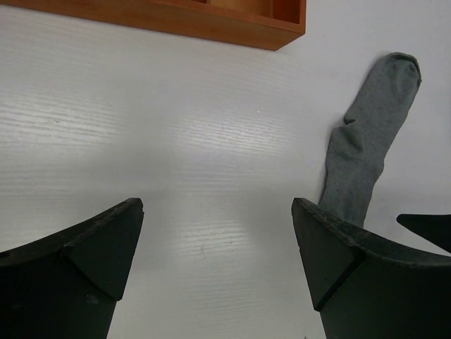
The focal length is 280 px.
[request] What's the left-right separation from the fingertips to the grey sock, in metres? Use a full sentence.
[reply] The arm's lateral step to align the jaws with the grey sock is 0.163 meters right.
[request] How far should I advance the hand so its fingertips are level with the grey sock, in metres? Use a full sentence.
[reply] Only counting the approach direction, the grey sock is forward of the fingertip plane by 0.148 meters.
